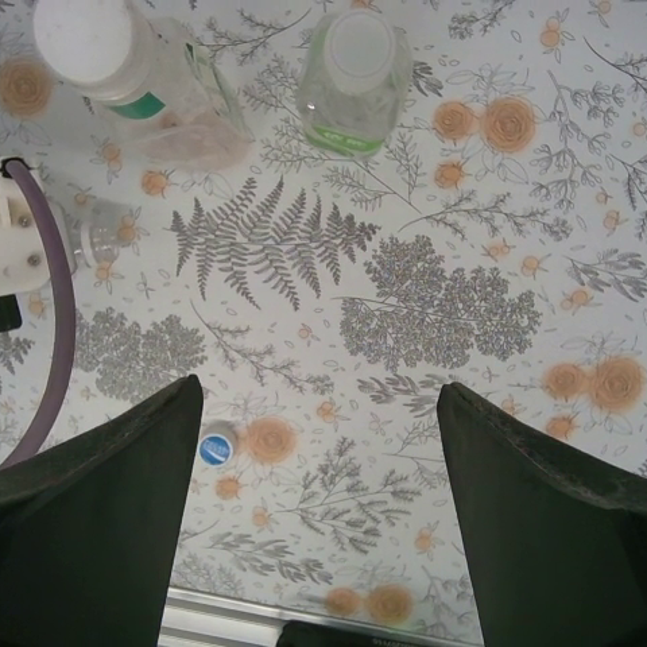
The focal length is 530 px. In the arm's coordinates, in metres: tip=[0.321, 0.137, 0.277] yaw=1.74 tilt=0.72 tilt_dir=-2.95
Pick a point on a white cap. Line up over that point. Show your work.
White cap: at (359, 39)
Going straight down, the gripper lands at: (330, 297)
Offset right in the picture ≈ 0.014 m
Offset up in the picture ≈ 0.130 m
Picture right, in the arm's axes = (cos(yaw), sin(yaw)) = (cos(1.74), sin(1.74)) = (-0.168, 0.986)
Picture up, in the arm's axes = (-sin(yaw), cos(yaw)) = (-0.986, -0.168)
Move = offset right × picture right + offset up × picture up = 0.014 × (-0.168, 0.986) + 0.130 × (-0.986, -0.168) = (-0.131, -0.008) m
Goal = tip + move = (0.321, 0.137) + (-0.131, -0.008) = (0.190, 0.129) m
Distance to move = √((-0.131)² + (-0.008)²) = 0.131 m
Lined up before the move (within 0.02 m)? 0.131 ≥ 0.02, so no
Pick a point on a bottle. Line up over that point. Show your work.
Bottle: at (356, 77)
Going straight down, the gripper lands at: (330, 297)
Offset right in the picture ≈ 0.013 m
Offset up in the picture ≈ 0.113 m
Picture right, in the arm's axes = (cos(yaw), sin(yaw)) = (cos(1.74), sin(1.74)) = (-0.168, 0.986)
Picture up, in the arm's axes = (-sin(yaw), cos(yaw)) = (-0.986, -0.168)
Move = offset right × picture right + offset up × picture up = 0.013 × (-0.168, 0.986) + 0.113 × (-0.986, -0.168) = (-0.114, -0.006) m
Goal = tip + move = (0.321, 0.137) + (-0.114, -0.006) = (0.207, 0.131) m
Distance to move = √((-0.114)² + (-0.006)²) = 0.114 m
Lined up before the move (within 0.02 m)? 0.114 ≥ 0.02, so no
